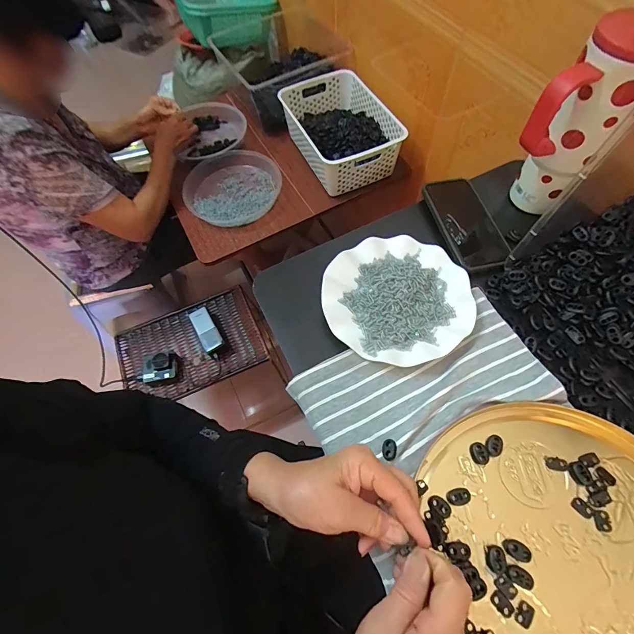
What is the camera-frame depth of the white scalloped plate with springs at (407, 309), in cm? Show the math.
Edges: (320, 300), (475, 301)
Actual size parallel to the image plane ≈ 19.8 cm
Size in the image = √((475 − 320)² + (301 − 300)²) = 155 px
Focal length ≈ 340 px
Distance from the camera = focal length × actual size ÷ size in the image = 340 × 19.8 ÷ 155 = 43.4 cm
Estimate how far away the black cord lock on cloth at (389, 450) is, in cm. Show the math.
Edges: (389, 438), (389, 461)
Actual size parallel to the image plane ≈ 2.5 cm
Size in the image = 461 − 438 = 23 px
Distance from the camera = focal length × actual size ÷ size in the image = 340 × 2.5 ÷ 23 = 37.0 cm
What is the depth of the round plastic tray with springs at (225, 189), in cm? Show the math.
Edges: (182, 189), (281, 189)
Actual size parallel to the image plane ≈ 24.5 cm
Size in the image = 281 − 182 = 99 px
Distance from the camera = focal length × actual size ÷ size in the image = 340 × 24.5 ÷ 99 = 84.1 cm
